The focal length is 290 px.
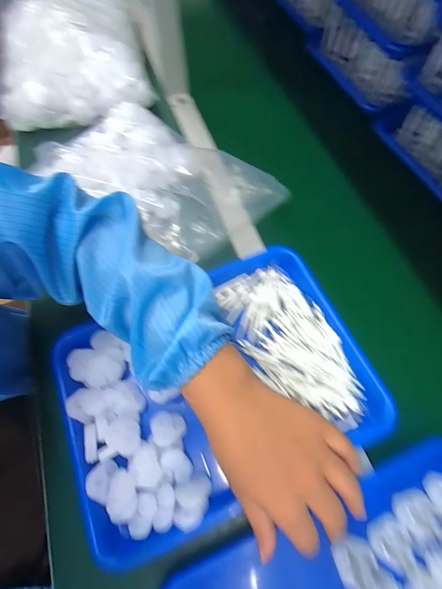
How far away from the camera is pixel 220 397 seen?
0.231 metres

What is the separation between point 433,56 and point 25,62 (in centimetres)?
64.3

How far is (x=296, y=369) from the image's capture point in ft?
1.088

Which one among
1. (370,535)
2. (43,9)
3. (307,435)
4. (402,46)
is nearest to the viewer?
(307,435)

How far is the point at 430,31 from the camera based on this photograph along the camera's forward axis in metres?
0.420

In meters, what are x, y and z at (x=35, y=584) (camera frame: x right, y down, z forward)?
(-0.191, 0.299, 0.287)

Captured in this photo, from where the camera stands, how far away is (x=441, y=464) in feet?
0.918

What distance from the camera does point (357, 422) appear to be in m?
0.306

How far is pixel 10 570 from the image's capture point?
0.859 feet

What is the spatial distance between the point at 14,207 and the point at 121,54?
0.437 meters

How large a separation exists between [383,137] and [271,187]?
0.799ft

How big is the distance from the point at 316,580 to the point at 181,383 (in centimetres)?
22.5

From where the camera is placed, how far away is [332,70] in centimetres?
60.9

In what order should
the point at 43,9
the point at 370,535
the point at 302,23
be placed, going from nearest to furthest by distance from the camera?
the point at 370,535 < the point at 43,9 < the point at 302,23

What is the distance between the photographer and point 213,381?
0.232 meters

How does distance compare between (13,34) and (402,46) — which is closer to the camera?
(402,46)

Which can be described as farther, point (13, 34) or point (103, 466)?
point (13, 34)

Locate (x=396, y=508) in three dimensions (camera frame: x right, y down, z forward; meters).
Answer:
(0.171, 0.210, 0.274)

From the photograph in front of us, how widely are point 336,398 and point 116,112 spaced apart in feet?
1.759

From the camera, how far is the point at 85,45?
49.7cm

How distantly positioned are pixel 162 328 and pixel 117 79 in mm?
477

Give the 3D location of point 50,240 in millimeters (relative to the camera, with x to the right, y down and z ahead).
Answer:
(-143, -44, 240)
